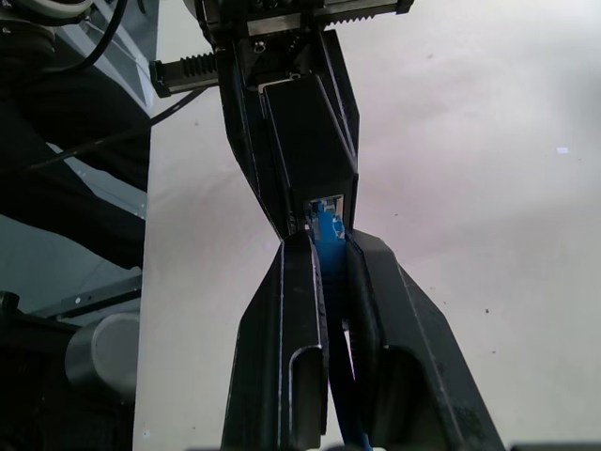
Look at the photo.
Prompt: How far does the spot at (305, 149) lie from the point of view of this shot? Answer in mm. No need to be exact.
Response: It's roughly 99 millimeters from the lens.

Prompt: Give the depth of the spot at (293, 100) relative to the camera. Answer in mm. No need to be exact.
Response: Approximately 105 millimeters.

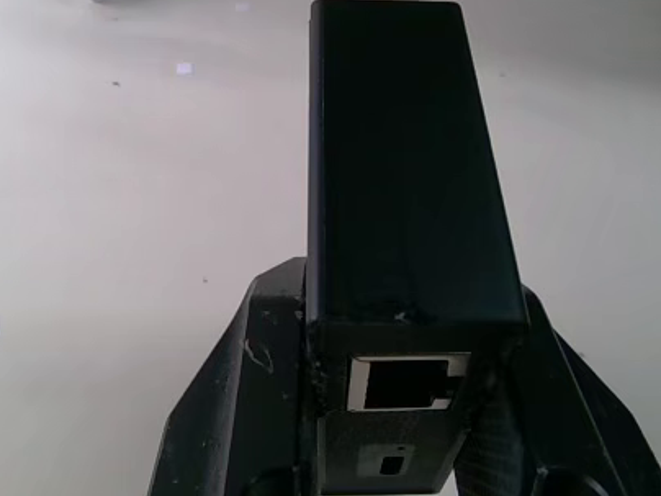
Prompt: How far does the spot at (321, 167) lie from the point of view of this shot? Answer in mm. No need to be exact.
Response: It's roughly 70 millimeters from the lens.

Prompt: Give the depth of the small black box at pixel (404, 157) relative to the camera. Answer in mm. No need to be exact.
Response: Approximately 71 millimeters.

